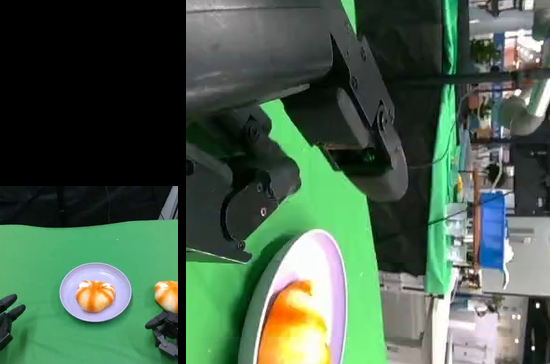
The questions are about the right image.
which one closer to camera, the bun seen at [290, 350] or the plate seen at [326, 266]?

The bun

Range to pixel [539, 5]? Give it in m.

Approximately 1.429 m

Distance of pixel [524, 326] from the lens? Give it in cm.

Approximately 569.4 cm

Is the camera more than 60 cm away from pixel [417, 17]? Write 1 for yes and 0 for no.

1

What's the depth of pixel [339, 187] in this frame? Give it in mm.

Approximately 477 mm

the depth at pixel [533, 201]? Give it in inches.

Approximately 98.5 in

